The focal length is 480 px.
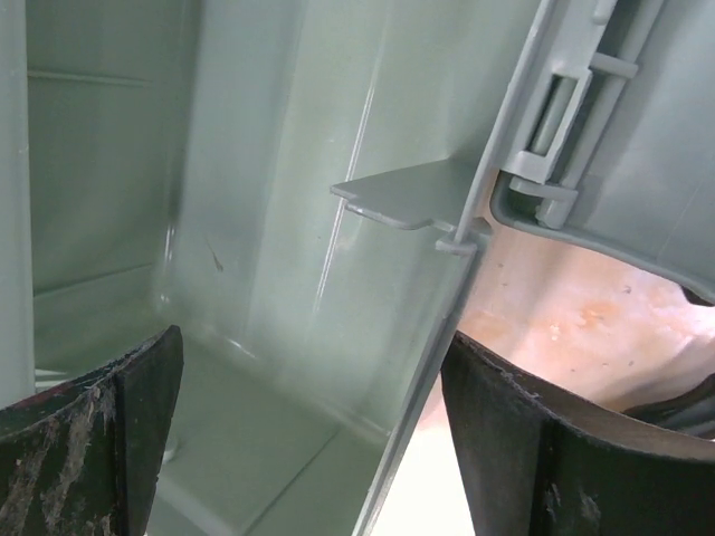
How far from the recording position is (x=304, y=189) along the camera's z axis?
244mm

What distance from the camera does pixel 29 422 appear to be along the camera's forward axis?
7.3 centimetres

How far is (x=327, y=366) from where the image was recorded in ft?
0.866

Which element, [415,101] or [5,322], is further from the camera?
[415,101]

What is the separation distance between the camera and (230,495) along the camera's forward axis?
21.6cm

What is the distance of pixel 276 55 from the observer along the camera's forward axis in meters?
0.232

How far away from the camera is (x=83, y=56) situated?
0.698 feet

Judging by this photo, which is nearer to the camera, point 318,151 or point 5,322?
point 5,322

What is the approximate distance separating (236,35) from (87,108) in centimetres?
8.1

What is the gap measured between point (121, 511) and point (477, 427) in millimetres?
81

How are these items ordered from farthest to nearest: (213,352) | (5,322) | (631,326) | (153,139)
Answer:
(213,352), (153,139), (631,326), (5,322)

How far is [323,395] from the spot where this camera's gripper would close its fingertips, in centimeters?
13.2

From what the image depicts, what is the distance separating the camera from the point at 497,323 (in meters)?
0.219

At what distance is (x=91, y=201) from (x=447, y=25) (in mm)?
189

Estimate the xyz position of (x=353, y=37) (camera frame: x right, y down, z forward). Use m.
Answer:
(-0.002, -0.102, 0.214)

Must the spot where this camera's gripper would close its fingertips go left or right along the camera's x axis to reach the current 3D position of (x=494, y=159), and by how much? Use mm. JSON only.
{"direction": "right", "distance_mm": 43}

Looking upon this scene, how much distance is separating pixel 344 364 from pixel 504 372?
6.26 inches

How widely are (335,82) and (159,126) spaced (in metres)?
0.106

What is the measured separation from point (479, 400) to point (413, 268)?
119 millimetres

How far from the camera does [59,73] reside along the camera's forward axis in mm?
205

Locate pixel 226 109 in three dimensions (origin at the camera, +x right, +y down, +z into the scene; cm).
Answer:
(-7.0, -8.4, 25.4)

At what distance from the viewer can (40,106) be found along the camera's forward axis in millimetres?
201

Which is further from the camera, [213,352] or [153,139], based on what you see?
[213,352]

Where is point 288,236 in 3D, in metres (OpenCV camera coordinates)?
(-0.037, -0.017, 0.255)

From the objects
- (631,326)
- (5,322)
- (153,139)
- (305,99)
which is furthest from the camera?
(153,139)

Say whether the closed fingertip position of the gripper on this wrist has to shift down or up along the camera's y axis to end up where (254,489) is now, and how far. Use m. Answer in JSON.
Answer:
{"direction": "down", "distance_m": 0.082}

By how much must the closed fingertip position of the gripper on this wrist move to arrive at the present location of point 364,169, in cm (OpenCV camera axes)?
(1.8, -6.7, 7.8)
